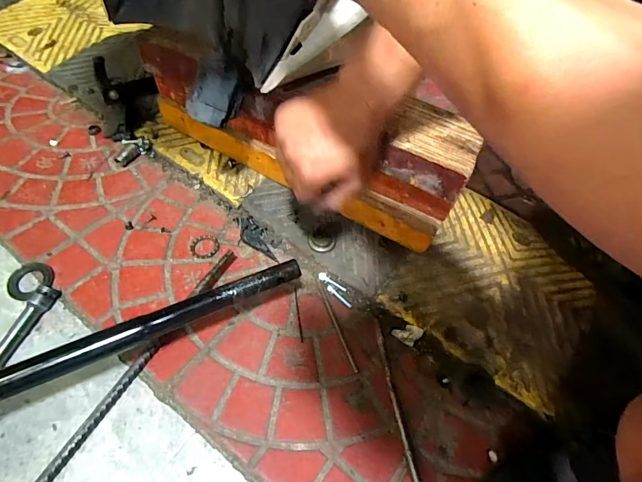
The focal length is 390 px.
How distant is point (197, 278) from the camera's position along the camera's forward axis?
1.691 ft

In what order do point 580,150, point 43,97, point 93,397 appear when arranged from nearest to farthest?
1. point 580,150
2. point 93,397
3. point 43,97

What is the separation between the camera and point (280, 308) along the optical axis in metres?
0.505

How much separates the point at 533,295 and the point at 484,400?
0.165m

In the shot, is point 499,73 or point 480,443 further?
point 480,443

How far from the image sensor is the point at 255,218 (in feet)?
1.899

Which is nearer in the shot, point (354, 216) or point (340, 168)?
point (340, 168)

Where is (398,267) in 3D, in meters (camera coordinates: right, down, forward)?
(0.110, 0.038, 0.545)

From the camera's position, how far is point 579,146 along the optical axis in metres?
0.147

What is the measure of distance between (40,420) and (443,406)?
44.2 centimetres

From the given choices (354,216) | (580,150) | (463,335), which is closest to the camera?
(580,150)

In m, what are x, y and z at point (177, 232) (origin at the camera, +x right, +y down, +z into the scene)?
(-0.207, -0.013, 0.558)

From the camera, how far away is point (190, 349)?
456 mm

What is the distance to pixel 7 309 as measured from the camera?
463 millimetres

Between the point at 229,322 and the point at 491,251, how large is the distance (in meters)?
0.385

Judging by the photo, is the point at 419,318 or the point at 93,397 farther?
the point at 419,318

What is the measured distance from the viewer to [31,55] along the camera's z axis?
0.755 meters

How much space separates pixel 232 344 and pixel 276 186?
253 mm

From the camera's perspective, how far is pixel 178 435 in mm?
402

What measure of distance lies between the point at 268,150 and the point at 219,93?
129mm

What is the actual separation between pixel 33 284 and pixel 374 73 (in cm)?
47.2

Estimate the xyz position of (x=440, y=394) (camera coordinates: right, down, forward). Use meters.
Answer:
(0.145, 0.186, 0.468)

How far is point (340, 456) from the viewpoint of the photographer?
41.0 cm
